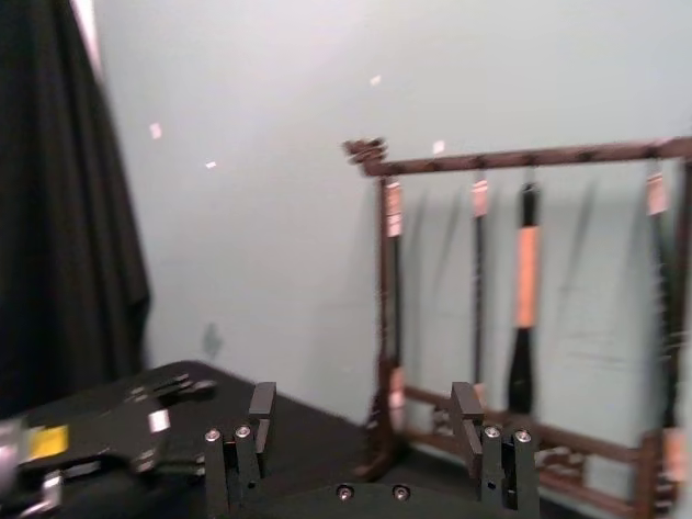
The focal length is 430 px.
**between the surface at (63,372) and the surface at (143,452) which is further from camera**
The surface at (63,372).

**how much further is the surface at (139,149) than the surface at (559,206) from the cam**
50.1 cm.

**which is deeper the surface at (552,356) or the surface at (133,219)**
The surface at (133,219).

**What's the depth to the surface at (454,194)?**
45.6 cm.

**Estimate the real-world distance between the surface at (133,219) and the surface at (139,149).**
15.1 cm.

